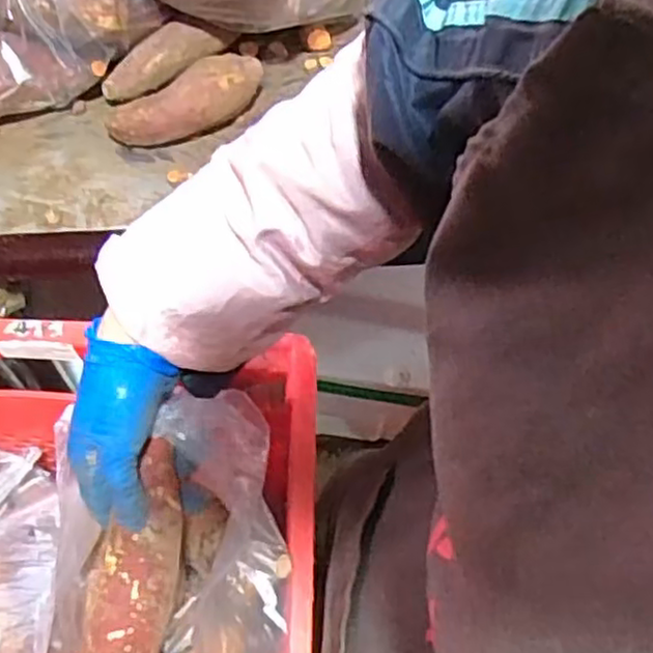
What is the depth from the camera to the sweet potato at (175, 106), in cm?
63.1
